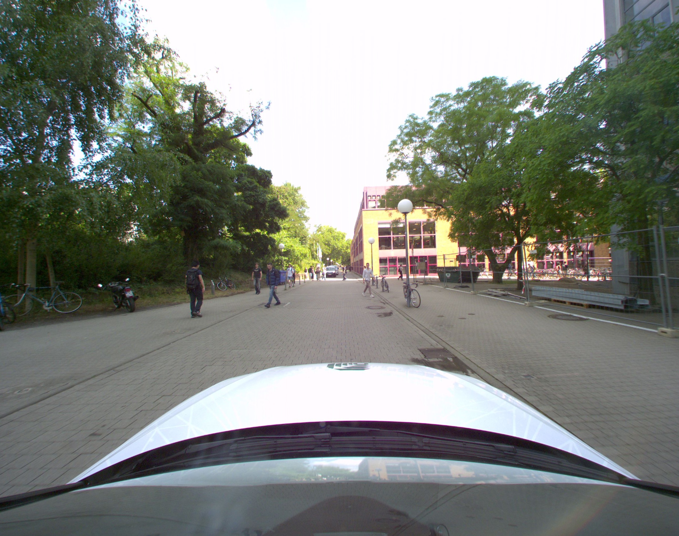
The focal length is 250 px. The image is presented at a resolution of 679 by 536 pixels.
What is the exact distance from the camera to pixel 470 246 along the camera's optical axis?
457 inches

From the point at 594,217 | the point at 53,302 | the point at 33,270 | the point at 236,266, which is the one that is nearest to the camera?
the point at 594,217

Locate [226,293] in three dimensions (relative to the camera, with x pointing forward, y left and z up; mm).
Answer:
(15221, 7045, -1599)

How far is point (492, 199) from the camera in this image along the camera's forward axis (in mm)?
10094

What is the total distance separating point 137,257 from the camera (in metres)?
11.9

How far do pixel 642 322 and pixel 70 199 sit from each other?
13976 mm

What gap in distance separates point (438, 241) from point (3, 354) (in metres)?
35.6

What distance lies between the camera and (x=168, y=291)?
1296 cm

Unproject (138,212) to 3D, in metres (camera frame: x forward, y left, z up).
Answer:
(9.21, 7.48, 1.95)

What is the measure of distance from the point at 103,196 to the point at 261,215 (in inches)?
477

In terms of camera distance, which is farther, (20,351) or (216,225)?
(216,225)

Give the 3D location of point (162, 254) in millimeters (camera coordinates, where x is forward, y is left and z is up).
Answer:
(13065, 9358, 602)

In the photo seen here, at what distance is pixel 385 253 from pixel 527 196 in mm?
26625

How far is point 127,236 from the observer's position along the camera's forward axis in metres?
10.00

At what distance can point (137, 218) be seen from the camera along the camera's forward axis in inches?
356

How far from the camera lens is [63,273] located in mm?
9497

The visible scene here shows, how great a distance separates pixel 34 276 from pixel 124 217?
3.92 meters

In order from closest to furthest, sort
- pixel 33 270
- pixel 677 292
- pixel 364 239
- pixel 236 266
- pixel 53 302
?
1. pixel 33 270
2. pixel 53 302
3. pixel 677 292
4. pixel 236 266
5. pixel 364 239

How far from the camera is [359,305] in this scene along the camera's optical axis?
35.0 feet

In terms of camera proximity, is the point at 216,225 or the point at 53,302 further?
the point at 216,225

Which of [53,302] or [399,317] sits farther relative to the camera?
[53,302]

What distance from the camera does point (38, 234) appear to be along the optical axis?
6612 millimetres

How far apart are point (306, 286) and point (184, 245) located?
980 centimetres
